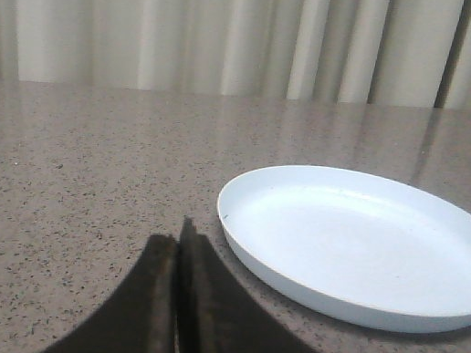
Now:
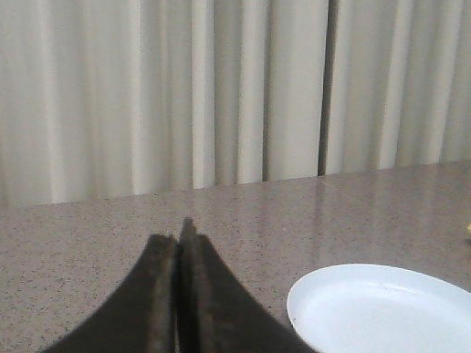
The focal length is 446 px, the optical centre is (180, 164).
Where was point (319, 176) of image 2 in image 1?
[437, 108]
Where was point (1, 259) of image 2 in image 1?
[82, 120]
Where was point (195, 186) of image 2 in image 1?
[290, 97]
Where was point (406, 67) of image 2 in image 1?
out of view
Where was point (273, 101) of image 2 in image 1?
[400, 11]
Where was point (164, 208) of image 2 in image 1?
[254, 108]
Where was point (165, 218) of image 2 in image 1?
[255, 116]
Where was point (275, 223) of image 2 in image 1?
[383, 138]
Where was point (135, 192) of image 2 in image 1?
[223, 91]
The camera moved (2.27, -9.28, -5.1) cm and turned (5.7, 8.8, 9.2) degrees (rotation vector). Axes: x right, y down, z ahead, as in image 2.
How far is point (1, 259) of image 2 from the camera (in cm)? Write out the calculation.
In image 1: (82, 120)
Lens distortion: small
Corrected for the turn = (82, 120) rotated by (-5.7, -8.8, -9.2) degrees = (5, 186)
Disparity in y = 186 - 259 = -73 px
Pixels from centre = 186 - 164 = 22 px
Depth = (focal length · move down - pixels from centre · move ahead) / disparity = (446 · (-9.28) - 22 · (-5.1)) / (-73) = (-4138.88 - (-112.2)) / (-73) = -4026.68 / (-73) = 55.2 cm
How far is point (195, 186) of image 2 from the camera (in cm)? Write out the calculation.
In image 1: (290, 97)
Lens distortion: small
Corrected for the turn = (290, 97) rotated by (-5.7, -8.8, -9.2) degrees = (211, 132)
Disparity in y = 132 - 186 = -54 px
Pixels from centre = 132 - 164 = -32 px
Depth = (focal length · move down - pixels from centre · move ahead) / disparity = (446 · (-9.28) - (-32) · (-5.1)) / (-54) = (-4138.88 - 163.2) / (-54) = -4302.08 / (-54) = 79.7 cm
